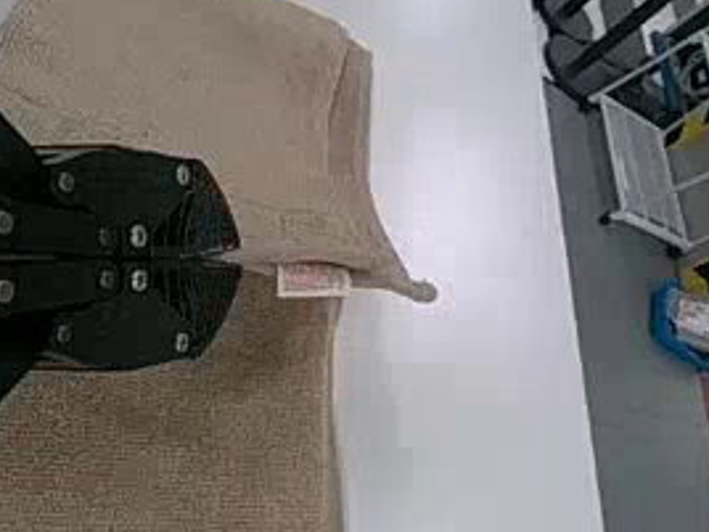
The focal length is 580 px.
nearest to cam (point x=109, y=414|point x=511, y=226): point x=109, y=414
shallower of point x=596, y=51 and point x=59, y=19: point x=59, y=19
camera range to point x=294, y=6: 38.1cm
